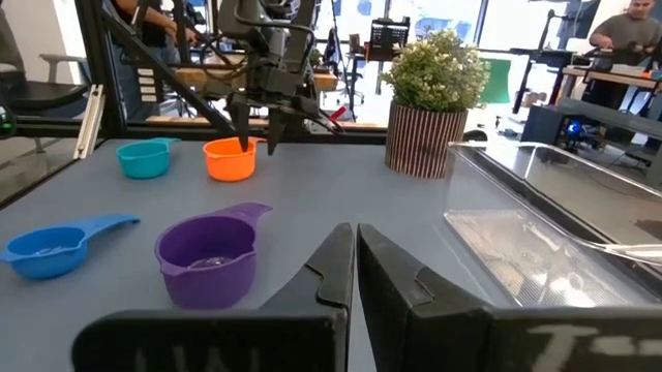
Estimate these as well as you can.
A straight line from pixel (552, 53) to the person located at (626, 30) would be 59.5 cm long.
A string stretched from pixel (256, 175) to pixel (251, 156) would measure 3.3 cm.
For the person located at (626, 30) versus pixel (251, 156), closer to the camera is pixel (251, 156).
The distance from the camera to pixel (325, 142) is 69.9 cm.
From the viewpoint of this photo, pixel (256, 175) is 53.8 cm away.
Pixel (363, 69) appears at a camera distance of 349.9 cm.
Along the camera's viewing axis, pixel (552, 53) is 311.8 cm out.
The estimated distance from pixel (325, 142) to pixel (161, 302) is 47.6 cm.
